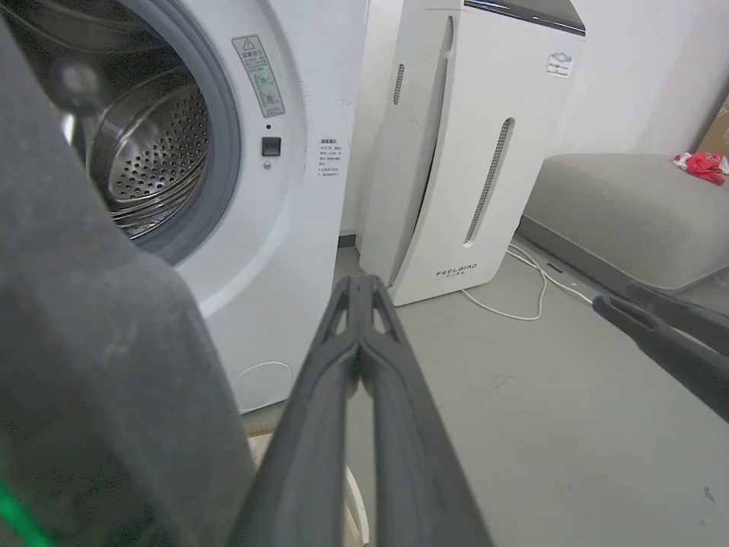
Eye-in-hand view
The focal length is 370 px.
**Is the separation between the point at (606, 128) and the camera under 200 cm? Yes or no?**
Yes.

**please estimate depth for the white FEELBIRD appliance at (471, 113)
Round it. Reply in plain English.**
Depth: 71 cm.

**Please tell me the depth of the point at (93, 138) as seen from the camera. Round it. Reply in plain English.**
About 64 cm.

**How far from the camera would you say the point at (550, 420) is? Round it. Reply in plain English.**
About 77 cm from the camera.

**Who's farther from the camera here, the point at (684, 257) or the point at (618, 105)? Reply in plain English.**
That's the point at (618, 105).

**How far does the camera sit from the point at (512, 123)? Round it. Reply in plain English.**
Close to 78 cm.

